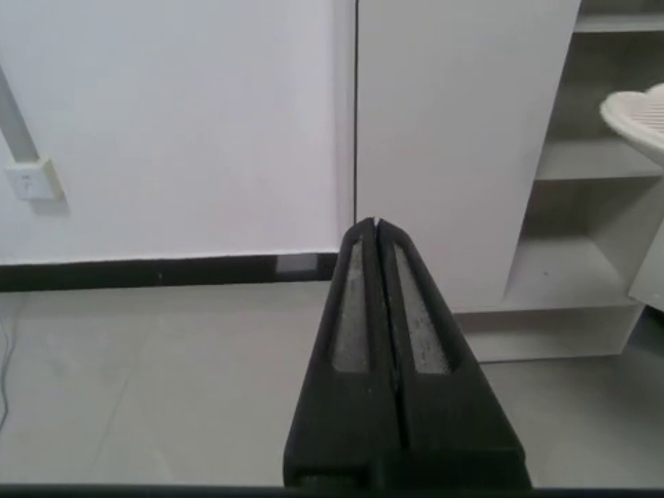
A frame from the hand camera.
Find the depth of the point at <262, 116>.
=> 0.783 m
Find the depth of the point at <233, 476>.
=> 0.636 m
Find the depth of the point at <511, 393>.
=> 0.760 m
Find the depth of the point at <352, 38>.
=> 0.469 m
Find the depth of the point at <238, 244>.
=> 0.918 m
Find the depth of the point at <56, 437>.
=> 0.703 m
